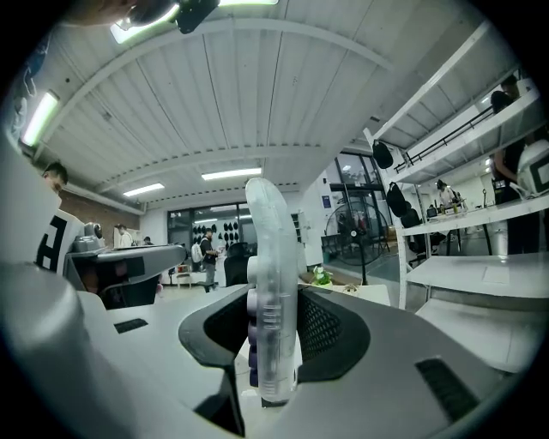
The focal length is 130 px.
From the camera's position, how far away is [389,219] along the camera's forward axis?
5003 mm

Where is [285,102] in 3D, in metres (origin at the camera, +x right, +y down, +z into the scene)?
(0.123, -1.614, 1.403)

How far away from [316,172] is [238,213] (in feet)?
8.944

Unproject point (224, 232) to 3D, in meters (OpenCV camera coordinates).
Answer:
(-1.674, 0.392, 4.011)

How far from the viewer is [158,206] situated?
139.56 inches

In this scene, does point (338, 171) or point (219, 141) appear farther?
point (338, 171)

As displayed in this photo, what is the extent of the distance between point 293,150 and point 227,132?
126.0cm

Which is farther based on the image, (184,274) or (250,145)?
(184,274)

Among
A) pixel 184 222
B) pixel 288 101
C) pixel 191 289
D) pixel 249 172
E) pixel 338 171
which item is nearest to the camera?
pixel 288 101

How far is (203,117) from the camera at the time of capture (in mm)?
1403

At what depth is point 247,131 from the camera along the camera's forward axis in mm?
1847

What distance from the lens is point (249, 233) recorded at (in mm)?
4109

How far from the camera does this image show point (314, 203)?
4.315 meters

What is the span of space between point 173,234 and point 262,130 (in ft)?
14.005

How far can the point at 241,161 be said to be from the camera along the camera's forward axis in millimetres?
2650

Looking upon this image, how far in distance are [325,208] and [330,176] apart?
1743mm

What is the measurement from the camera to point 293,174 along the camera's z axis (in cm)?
356.6

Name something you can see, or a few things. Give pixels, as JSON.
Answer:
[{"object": "calculator", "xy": [273, 292]}]
